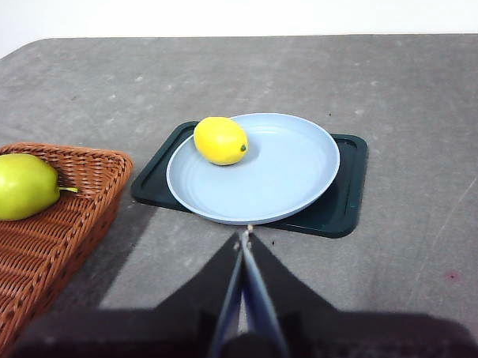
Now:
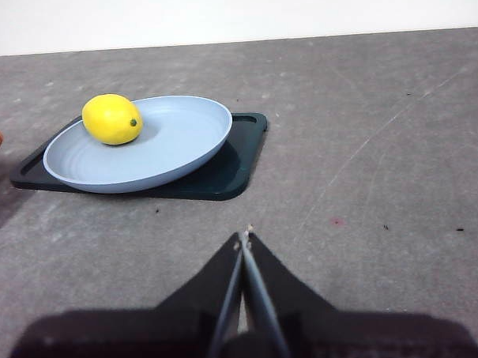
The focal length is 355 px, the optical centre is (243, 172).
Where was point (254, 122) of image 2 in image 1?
[355, 148]
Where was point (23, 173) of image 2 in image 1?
[142, 187]
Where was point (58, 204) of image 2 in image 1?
[181, 225]
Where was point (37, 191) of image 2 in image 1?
[158, 208]
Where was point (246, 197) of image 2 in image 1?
[358, 236]
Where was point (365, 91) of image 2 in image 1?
[467, 114]
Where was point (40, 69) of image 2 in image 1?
[125, 59]
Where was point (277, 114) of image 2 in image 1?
[375, 137]
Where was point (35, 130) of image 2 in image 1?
[138, 135]
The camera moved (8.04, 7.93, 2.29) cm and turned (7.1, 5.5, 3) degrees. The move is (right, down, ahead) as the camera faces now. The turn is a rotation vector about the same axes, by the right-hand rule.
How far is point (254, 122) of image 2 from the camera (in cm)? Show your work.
In image 1: (355, 148)
Lens distortion: small
Corrected for the turn = (355, 148) rotated by (-7.1, -5.5, -3) degrees = (318, 187)
Parallax in y = 187 - 122 = 65 px
Pixels from centre = 187 - 172 = 15 px
Depth = (focal length * move down - pixels from centre * move ahead) / parallax = (355 * 7.93 - 15 * 2.29) / 65 = (2815.15 - 34.35) / 65 = 2780.8 / 65 = 42.8 cm
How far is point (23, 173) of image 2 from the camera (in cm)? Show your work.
In image 1: (142, 187)
Lens distortion: small
Corrected for the turn = (142, 187) rotated by (-7.1, -5.5, -3) degrees = (104, 239)
Parallax in x = 104 - 23 = 81 px
Pixels from centre = 104 - 243 = -139 px
Depth = (focal length * move right - pixels from centre * move ahead) / parallax = (355 * 8.04 - (-139) * 2.29) / 81 = (2854.2 - (-318.31)) / 81 = 3172.51 / 81 = 39.2 cm
